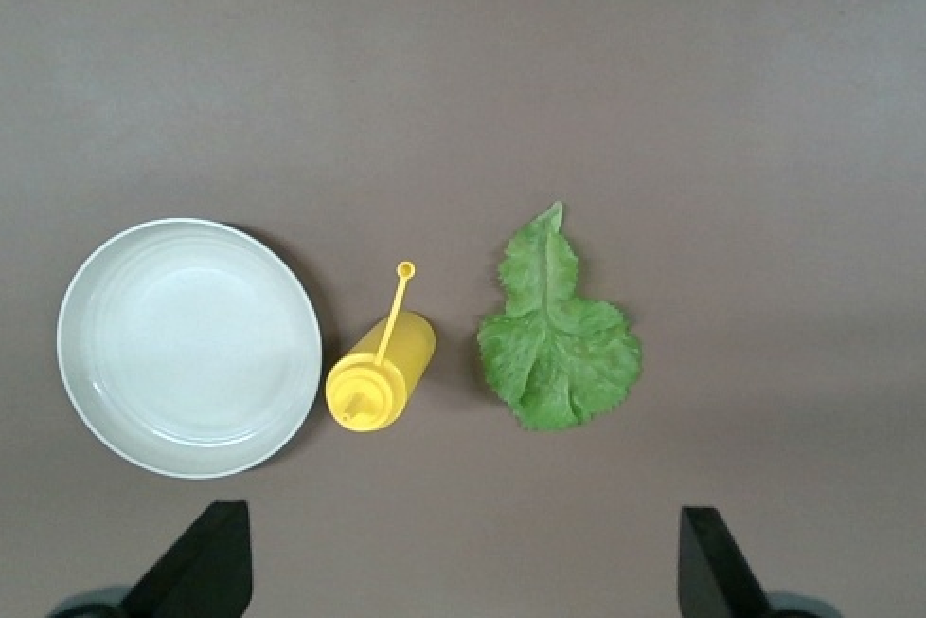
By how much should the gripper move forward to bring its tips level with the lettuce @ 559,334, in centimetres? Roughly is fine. Still 38 centimetres.
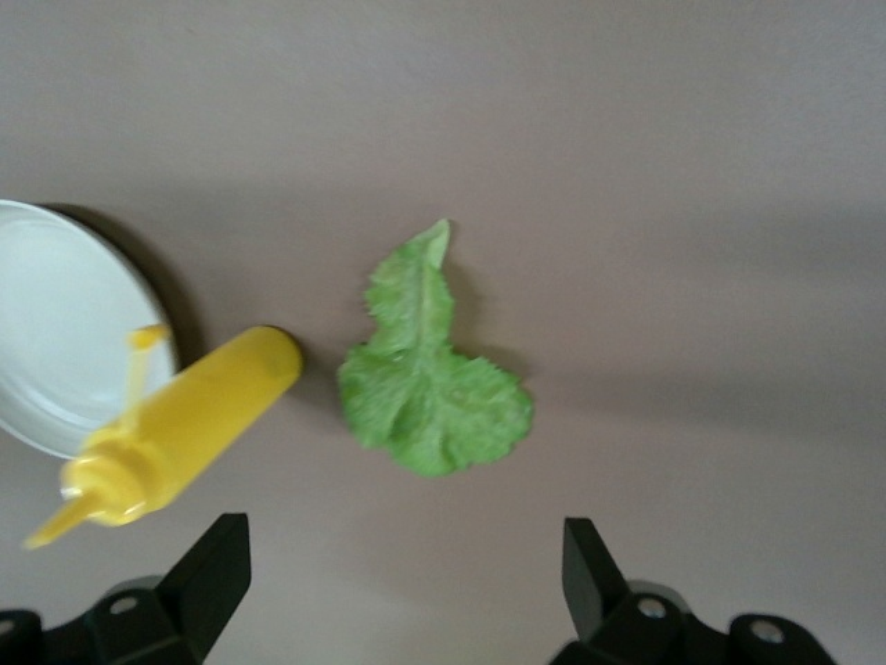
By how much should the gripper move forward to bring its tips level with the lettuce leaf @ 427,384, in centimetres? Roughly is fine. Still 17 centimetres.
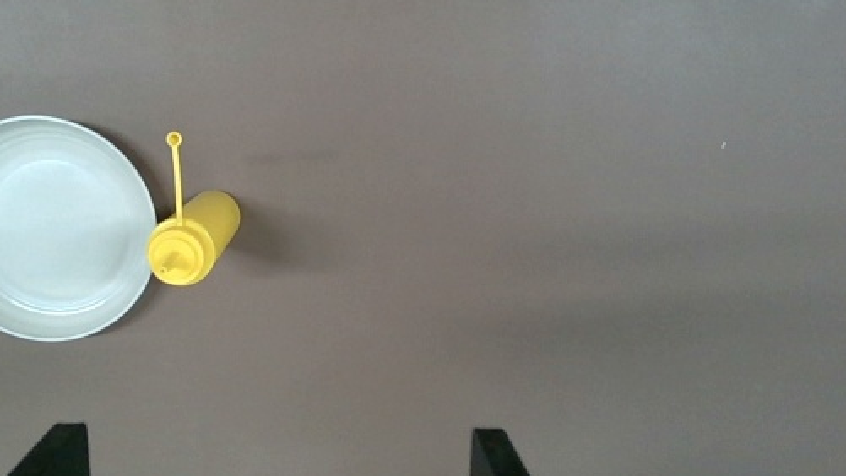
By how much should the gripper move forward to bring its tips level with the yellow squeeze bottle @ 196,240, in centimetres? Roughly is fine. Still 27 centimetres.
